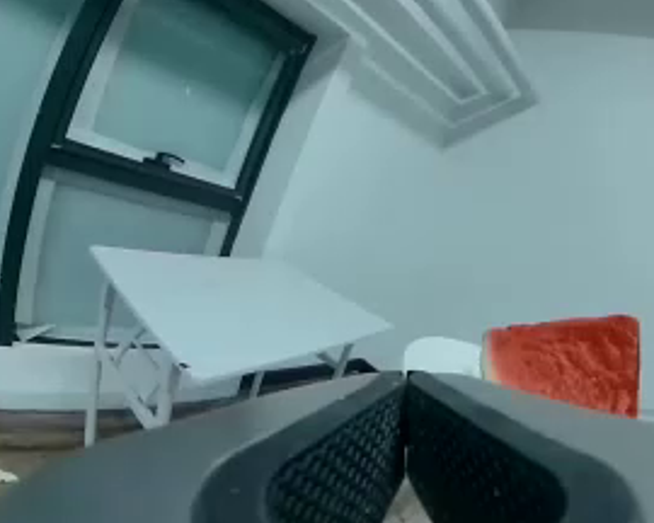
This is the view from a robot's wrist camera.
What's the distance from my viewpoint to the spot at pixel (645, 194)? Answer: About 1.27m
If I'm looking through this camera, how far away is the spot at pixel (146, 180)? Answer: About 1.45m
Depth estimate for the spot at pixel (381, 71), please. Answer: About 1.62m
